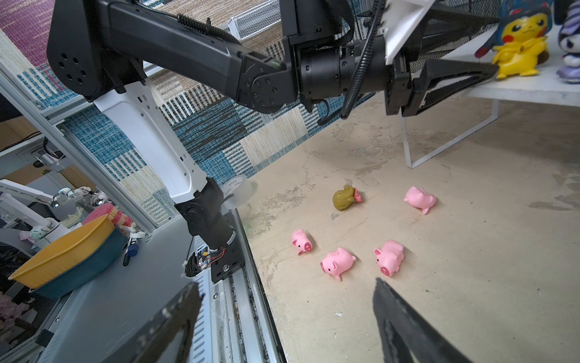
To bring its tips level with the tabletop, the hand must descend 201 mm.
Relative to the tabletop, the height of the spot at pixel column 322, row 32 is 277 mm.
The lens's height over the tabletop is 286 mm.
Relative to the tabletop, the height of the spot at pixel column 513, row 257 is 0 mm.
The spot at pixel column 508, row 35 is 202 mm above the tabletop.
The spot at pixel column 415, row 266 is 0 mm above the tabletop.
